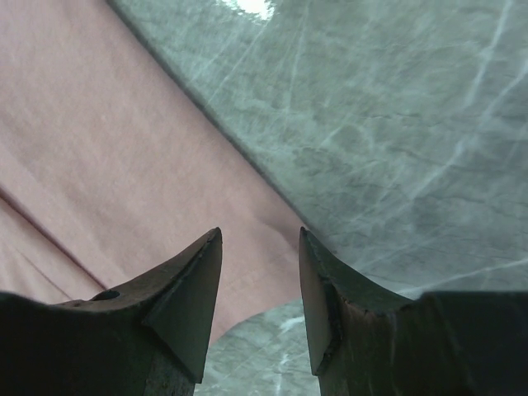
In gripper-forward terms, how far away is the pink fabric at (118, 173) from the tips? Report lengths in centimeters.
4.7 cm

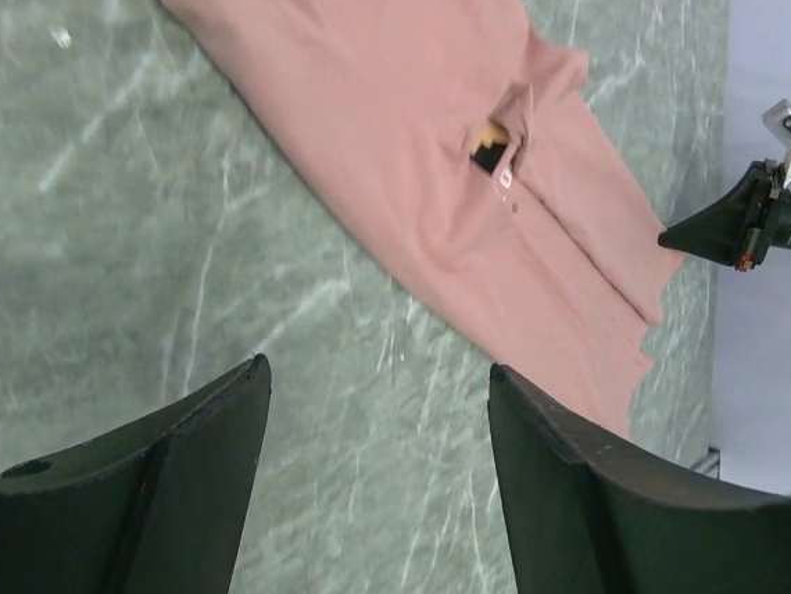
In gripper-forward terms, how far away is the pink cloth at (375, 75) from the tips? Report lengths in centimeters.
24.4 cm

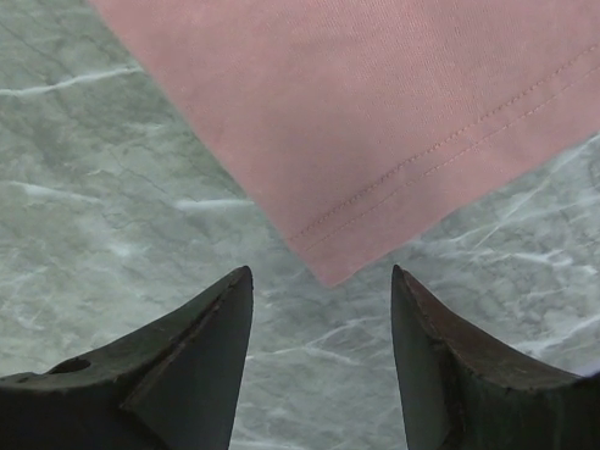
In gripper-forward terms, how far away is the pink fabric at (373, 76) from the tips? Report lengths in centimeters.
3.9 cm

